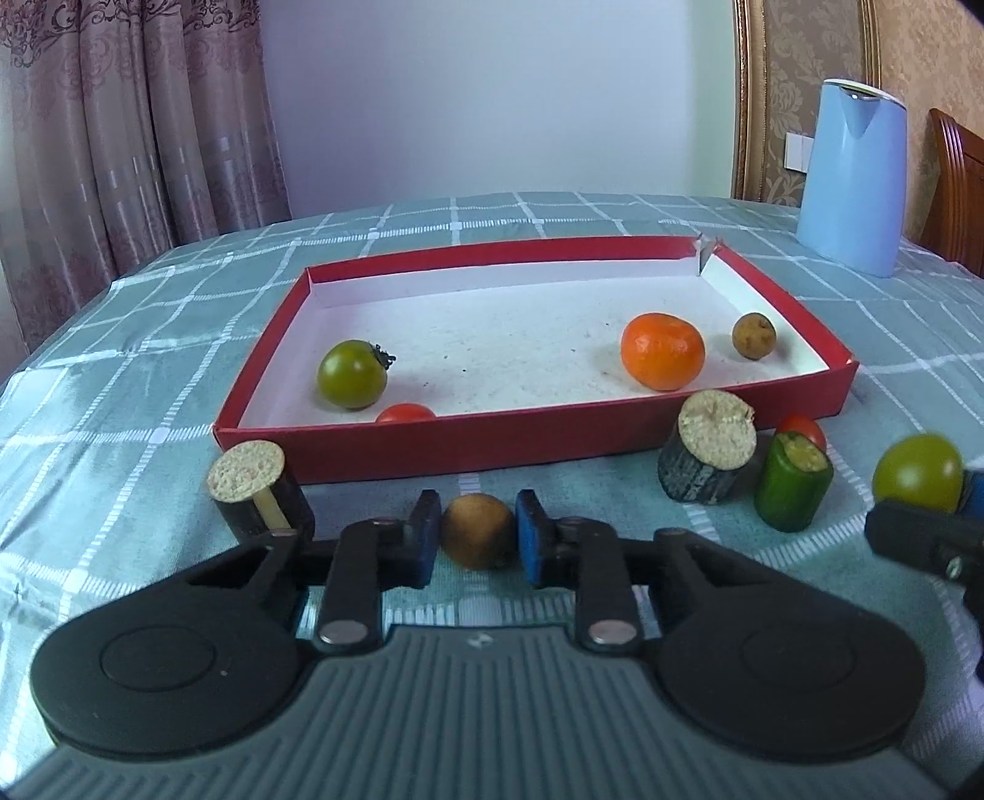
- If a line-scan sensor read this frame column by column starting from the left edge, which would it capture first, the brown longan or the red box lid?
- the red box lid
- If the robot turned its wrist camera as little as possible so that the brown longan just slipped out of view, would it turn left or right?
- left
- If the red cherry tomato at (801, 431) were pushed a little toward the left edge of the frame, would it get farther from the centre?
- no
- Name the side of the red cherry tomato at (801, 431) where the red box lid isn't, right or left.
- right
